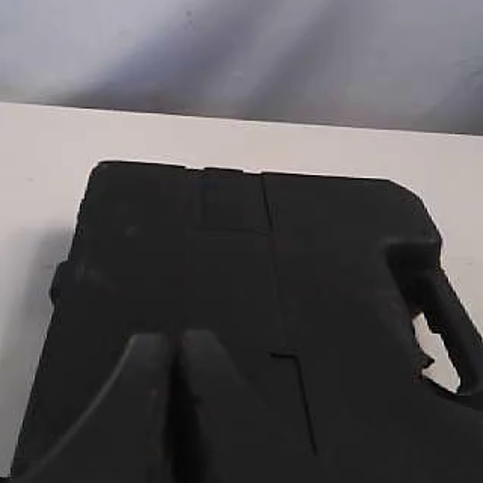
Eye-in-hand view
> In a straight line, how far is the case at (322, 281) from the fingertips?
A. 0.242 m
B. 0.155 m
A. 0.242 m
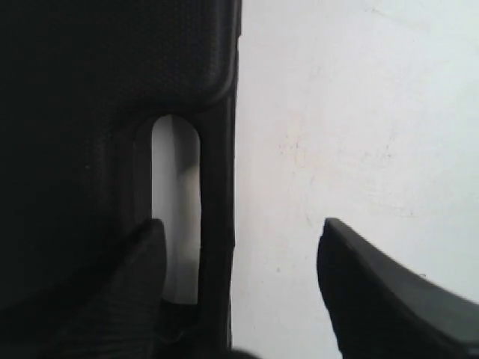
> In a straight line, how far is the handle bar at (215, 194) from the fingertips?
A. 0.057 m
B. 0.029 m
B. 0.029 m
